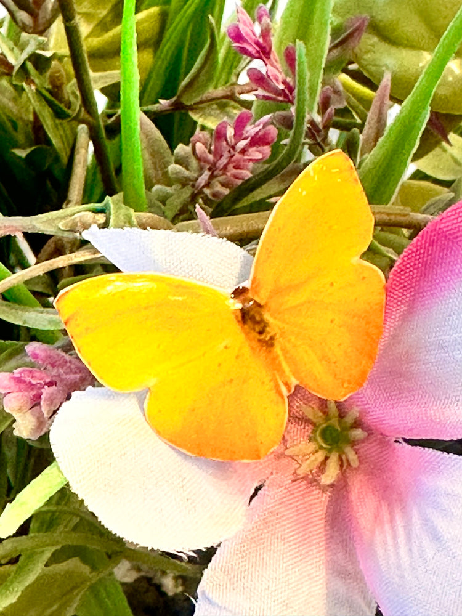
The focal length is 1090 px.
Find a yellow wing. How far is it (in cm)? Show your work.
Position in the image: (322, 279)
Opposite edges: (316, 159), (329, 398)
Size in pixels = √((329 − 316)² + (398 − 159)²) = 239 px
Physical size ≈ 3.5 cm
Depth = focal length × physical size / size in pixels = 1090 × 3.5 / 239 = 16.0 cm
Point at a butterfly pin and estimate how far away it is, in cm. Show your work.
Position in the image: (244, 328)
Opposite edges: (114, 389), (370, 239)
Size in pixels = √((370 − 114)² + (389 − 239)²) = 297 px
Physical size ≈ 4.3 cm
Depth = focal length × physical size / size in pixels = 1090 × 4.3 / 297 = 15.8 cm
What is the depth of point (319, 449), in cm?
18.0
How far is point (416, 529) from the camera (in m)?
0.169
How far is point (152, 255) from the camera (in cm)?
16.5
